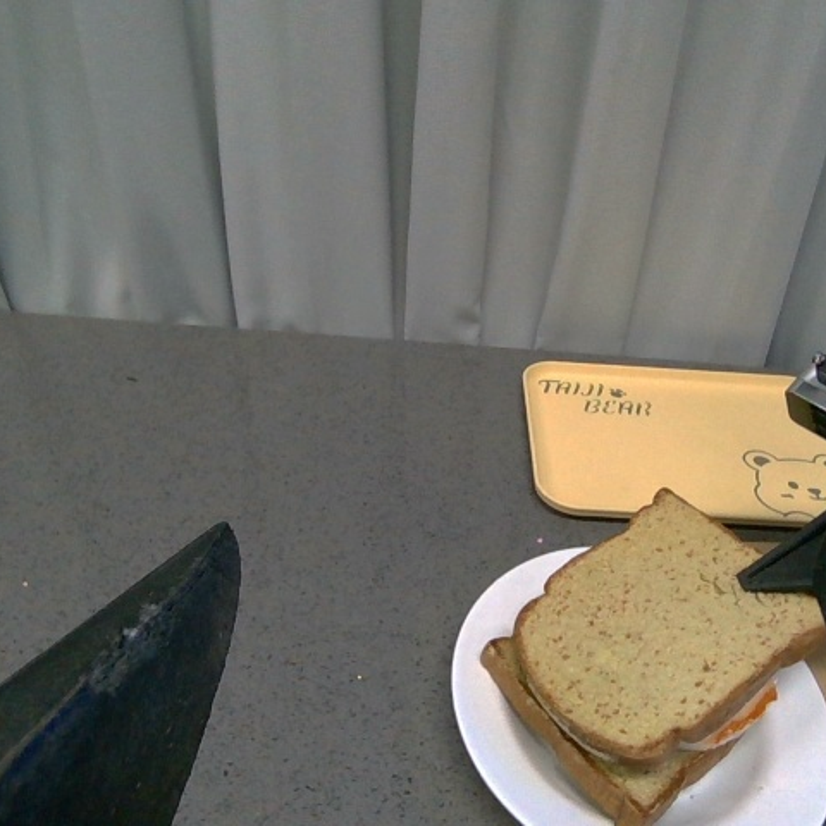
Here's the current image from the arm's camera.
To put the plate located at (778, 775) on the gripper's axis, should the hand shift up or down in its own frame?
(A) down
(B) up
A
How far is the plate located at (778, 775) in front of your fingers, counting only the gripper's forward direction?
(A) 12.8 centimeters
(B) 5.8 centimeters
A
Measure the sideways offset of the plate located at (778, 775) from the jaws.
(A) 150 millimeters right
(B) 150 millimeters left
A
